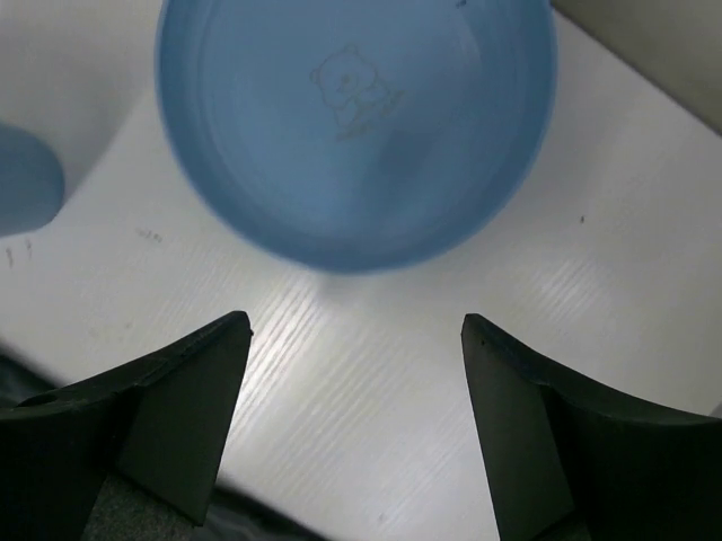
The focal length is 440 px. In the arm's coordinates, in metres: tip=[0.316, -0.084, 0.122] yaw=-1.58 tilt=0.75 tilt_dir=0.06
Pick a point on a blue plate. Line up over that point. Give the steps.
Blue plate: pixel (357, 134)
Spot straight below the gripper: (375, 277)
Offset right in the image ~ -0.010 m
Offset up in the image ~ 0.080 m
Image right, in the arm's axes = (cos(yaw), sin(yaw)) = (cos(-1.58), sin(-1.58)) = (-0.009, -1.000)
Image up, in the arm's axes = (-sin(yaw), cos(yaw)) = (1.000, -0.009)
Move = offset right * image right + offset up * image up = -0.010 * (-0.009, -1.000) + 0.080 * (1.000, -0.009) = (0.080, 0.009) m
New position = tip + move = (0.316, -0.084) + (0.080, 0.009) = (0.396, -0.075) m
Length of the move = sqrt(0.080**2 + 0.009**2) = 0.081 m
Lined up before the move (within 0.02 m)? 0.081 >= 0.02, so no
